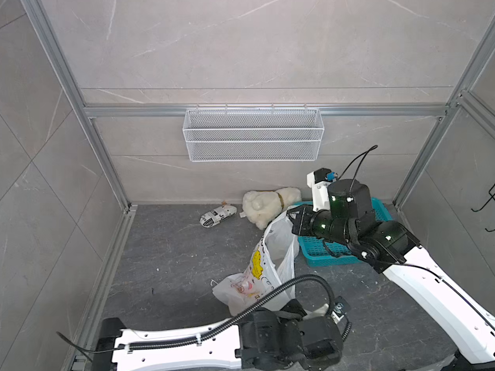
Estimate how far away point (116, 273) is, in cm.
102.3
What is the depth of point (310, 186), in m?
0.627
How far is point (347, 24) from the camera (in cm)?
76.4
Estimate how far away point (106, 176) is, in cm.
111.9
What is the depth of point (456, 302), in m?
0.428
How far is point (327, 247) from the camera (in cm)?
61.5
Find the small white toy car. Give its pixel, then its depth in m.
(213, 217), 1.137 m
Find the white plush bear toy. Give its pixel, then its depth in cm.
(260, 207), 106.4 cm
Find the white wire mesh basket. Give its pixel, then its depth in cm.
(297, 137), 90.3 cm
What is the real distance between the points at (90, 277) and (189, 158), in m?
0.564
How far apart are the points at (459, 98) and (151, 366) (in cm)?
110.4
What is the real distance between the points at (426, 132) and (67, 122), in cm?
119.8
